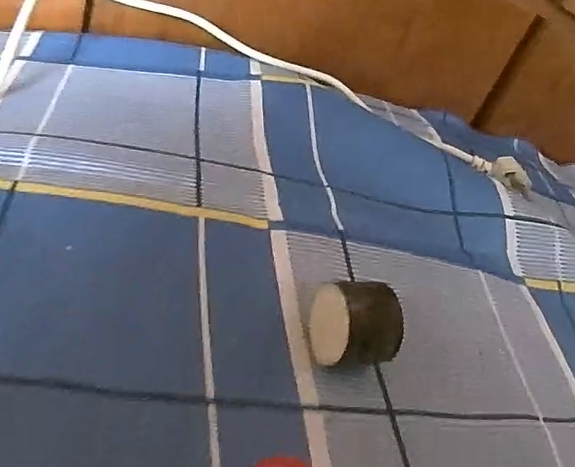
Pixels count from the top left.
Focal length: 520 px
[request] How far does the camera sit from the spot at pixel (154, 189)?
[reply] 10.2 in
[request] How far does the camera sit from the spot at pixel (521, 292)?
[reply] 12.2 in
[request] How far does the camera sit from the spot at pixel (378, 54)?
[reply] 17.9 in
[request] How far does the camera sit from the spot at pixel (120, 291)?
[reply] 7.9 in
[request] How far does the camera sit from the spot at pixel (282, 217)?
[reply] 10.9 in
